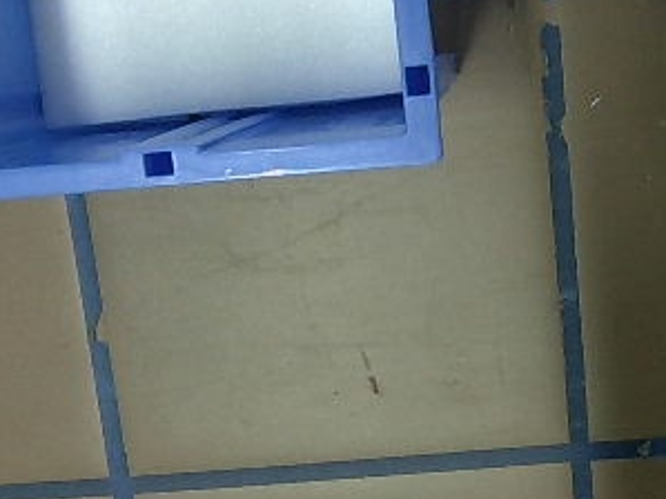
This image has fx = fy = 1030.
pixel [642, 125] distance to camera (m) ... 0.480
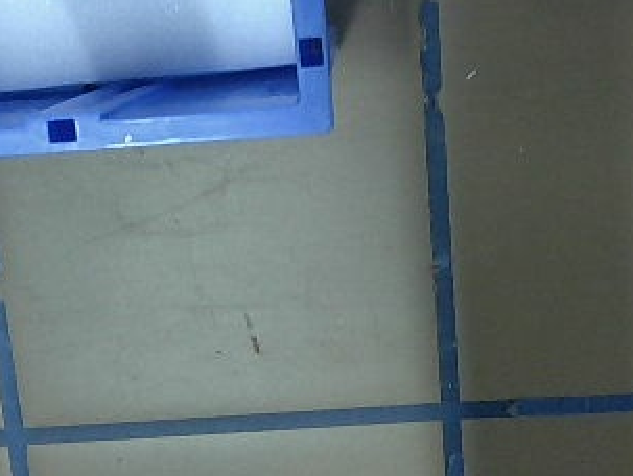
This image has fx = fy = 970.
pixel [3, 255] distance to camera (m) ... 0.520
